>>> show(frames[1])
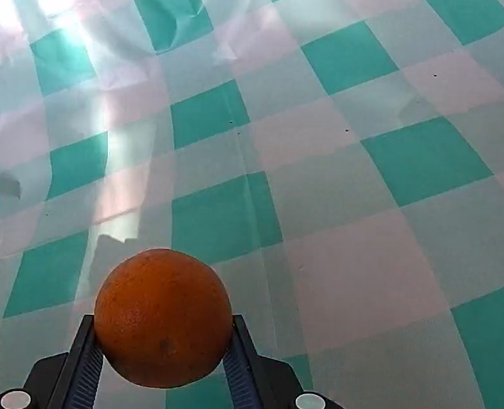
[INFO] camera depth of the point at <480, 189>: 165 millimeters
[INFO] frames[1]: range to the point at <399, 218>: 169 millimeters
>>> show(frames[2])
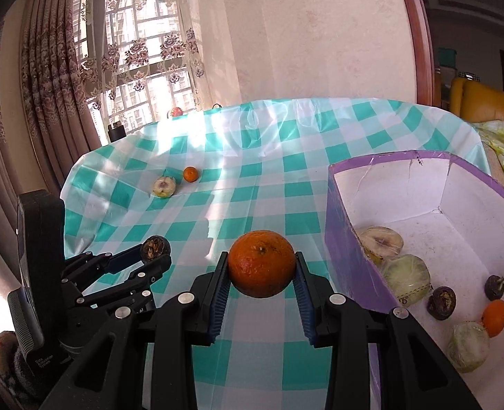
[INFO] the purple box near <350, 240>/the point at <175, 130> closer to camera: the purple box near <350, 240>
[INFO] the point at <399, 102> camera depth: 426 millimeters
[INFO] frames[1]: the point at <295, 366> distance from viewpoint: 134 millimeters
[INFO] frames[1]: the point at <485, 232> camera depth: 149 millimeters
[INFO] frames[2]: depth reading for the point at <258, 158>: 572 millimeters
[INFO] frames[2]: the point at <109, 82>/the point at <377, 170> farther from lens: the point at <109, 82>
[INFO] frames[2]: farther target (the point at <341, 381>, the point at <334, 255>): the point at <334, 255>
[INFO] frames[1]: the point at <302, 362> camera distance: 134 millimeters
